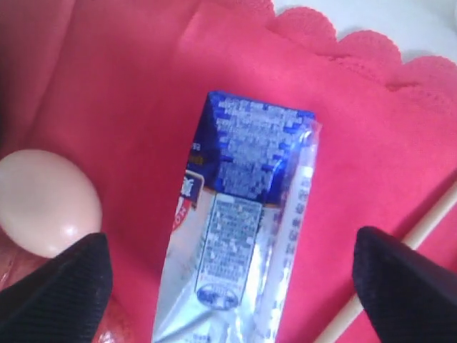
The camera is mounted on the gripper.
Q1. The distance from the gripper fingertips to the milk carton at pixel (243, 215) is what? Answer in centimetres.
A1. 1.7 centimetres

